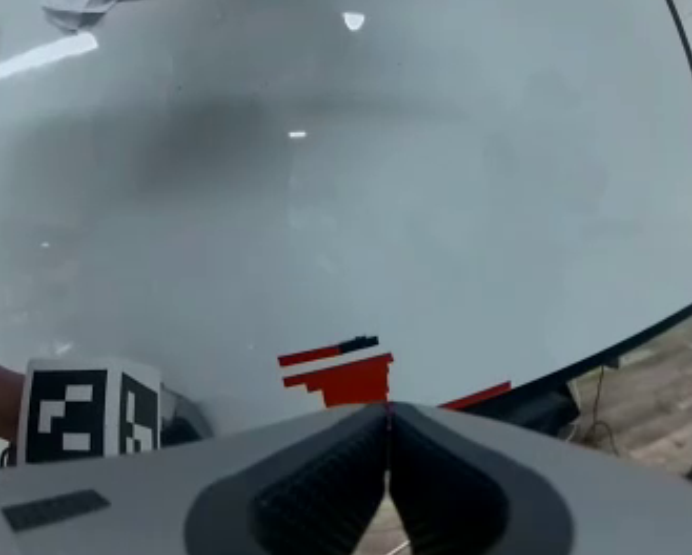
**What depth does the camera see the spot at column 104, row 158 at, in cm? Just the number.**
26

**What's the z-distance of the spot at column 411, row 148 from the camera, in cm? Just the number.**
28

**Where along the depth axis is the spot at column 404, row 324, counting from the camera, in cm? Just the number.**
30

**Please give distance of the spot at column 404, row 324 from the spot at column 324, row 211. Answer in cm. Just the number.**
13

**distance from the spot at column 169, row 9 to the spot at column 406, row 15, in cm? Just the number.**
25

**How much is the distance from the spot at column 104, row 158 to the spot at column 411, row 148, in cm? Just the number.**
30

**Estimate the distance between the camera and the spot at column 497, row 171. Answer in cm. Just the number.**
28

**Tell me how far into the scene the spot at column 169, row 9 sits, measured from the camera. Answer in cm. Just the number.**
24

